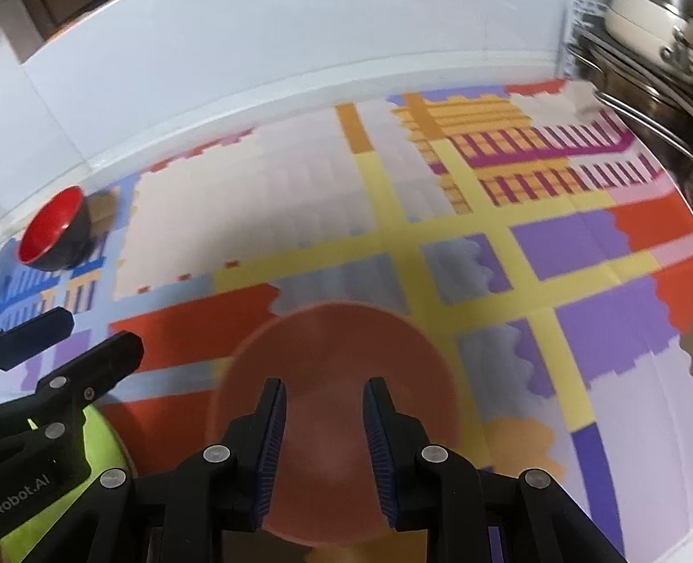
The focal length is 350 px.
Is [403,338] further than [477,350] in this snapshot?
No

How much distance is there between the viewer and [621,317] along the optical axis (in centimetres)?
22.2

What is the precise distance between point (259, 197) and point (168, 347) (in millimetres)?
172

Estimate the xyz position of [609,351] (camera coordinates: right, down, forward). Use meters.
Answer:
(0.203, 0.051, 0.211)

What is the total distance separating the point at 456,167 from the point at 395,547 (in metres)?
0.330

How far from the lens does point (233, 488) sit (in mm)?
68

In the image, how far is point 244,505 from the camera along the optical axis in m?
0.063

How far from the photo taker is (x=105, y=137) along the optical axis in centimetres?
35.6

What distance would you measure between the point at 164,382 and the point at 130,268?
0.145m

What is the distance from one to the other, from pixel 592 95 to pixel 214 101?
1.623 feet

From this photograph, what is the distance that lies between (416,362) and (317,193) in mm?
208

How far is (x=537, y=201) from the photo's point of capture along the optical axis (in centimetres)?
29.7

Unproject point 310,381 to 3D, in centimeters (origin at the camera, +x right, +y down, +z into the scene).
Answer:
(-2.1, 6.1, 20.8)

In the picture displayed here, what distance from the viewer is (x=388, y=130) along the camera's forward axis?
1.225ft

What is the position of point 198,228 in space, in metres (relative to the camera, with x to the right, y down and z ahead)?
(-0.148, -0.055, 0.330)

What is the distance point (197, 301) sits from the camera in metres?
0.283

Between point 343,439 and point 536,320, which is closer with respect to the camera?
point 343,439

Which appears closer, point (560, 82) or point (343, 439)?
point (343, 439)

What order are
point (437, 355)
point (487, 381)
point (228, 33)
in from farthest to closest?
point (228, 33)
point (487, 381)
point (437, 355)

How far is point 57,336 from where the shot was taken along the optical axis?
0.490 feet

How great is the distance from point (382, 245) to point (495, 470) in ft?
0.631

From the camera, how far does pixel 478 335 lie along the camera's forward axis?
9.30 inches

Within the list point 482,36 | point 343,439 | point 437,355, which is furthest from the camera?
point 482,36
